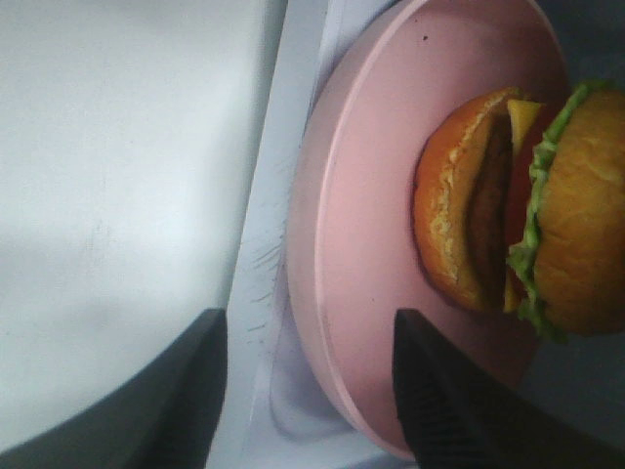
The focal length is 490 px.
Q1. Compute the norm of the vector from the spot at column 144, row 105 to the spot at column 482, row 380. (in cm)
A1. 16.1 cm.

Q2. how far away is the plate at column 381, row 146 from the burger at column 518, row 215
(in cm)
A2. 6.4 cm.

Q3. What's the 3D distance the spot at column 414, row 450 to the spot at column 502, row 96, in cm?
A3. 17.2 cm.

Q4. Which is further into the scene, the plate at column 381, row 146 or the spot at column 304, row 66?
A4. The plate at column 381, row 146.

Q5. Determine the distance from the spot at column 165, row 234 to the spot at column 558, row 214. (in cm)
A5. 15.7 cm.

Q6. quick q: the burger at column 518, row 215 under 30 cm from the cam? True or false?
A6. True.

